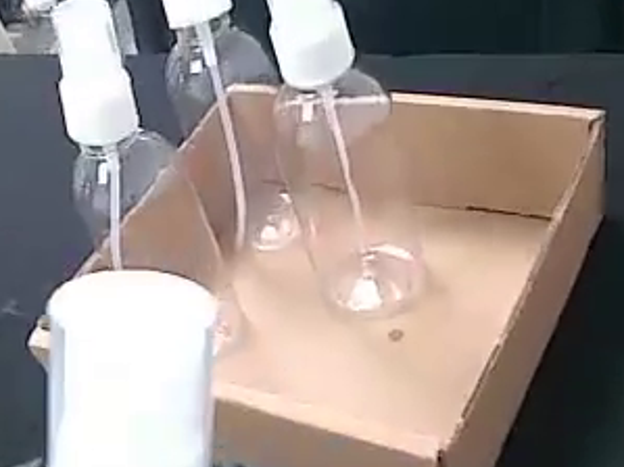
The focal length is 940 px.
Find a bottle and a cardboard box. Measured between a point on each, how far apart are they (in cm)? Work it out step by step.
Bottle: pixel (351, 203), depth ≈ 31.1 cm
Cardboard box: pixel (476, 161), depth ≈ 33.8 cm
Gap in the image plane ≈ 5.3 cm
Depth gap = 33.8 − 31.1 = 2.7 cm
Total distance = √(gap in the image plane² + depth gap²) = √(5.3² + 2.7²) = 5.9 cm
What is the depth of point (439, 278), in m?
0.343
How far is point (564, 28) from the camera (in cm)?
64.5
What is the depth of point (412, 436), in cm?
24.9
